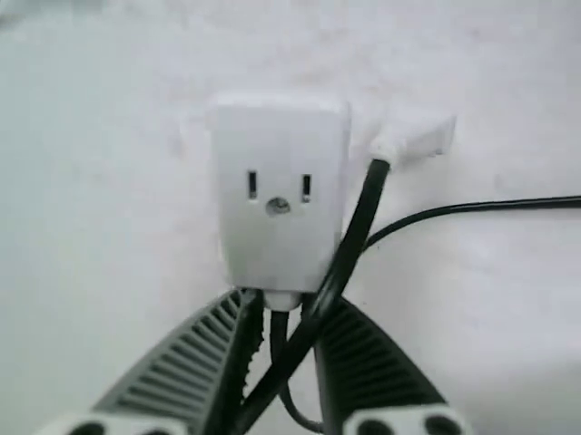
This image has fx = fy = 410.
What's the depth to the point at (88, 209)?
Approx. 231 mm
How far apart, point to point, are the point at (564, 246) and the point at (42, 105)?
Approx. 252 mm
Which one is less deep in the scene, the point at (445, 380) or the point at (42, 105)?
The point at (445, 380)
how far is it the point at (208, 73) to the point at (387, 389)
Approx. 143 mm
